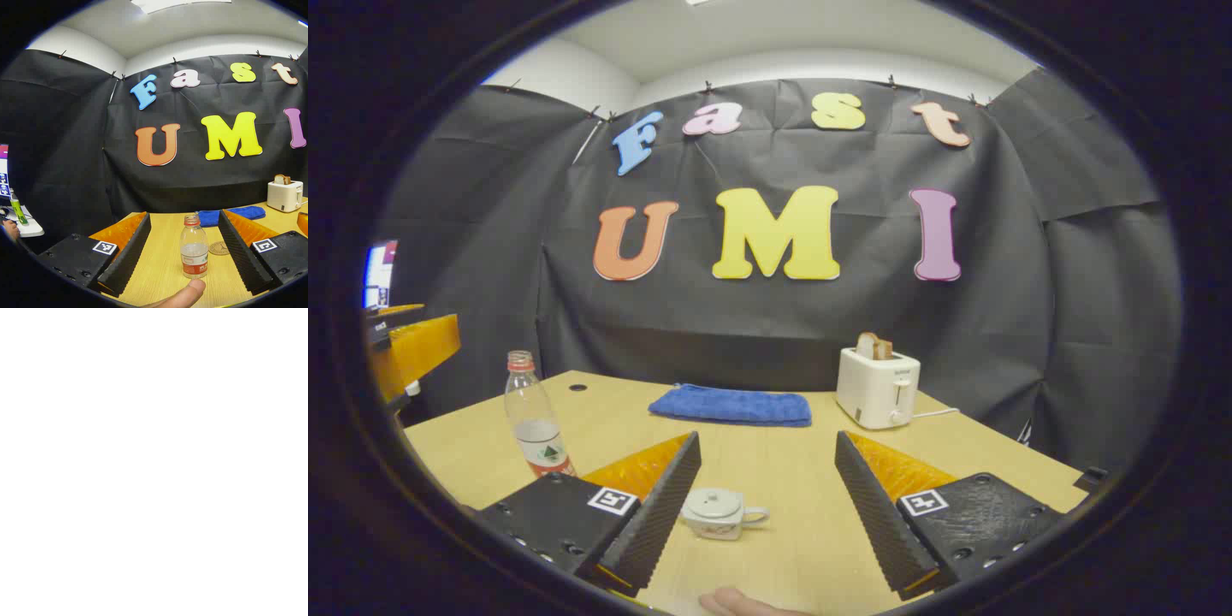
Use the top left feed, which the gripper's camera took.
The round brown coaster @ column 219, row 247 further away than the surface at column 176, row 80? no
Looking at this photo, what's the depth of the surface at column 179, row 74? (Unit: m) about 0.878 meters
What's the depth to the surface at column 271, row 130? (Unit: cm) about 56.0 centimeters
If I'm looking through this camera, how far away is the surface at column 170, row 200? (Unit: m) about 0.731 meters
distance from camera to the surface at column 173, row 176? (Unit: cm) about 73.9 centimeters
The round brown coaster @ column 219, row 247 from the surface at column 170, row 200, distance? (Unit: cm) about 45.9 centimeters
